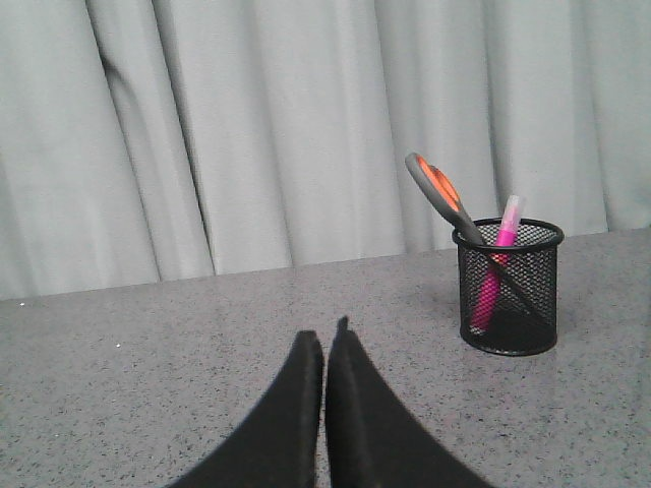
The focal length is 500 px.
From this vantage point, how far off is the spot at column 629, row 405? 34.6 cm
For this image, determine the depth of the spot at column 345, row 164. 65.1 cm
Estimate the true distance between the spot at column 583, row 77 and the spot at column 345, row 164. 31.9 cm
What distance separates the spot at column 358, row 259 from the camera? 67.7 cm
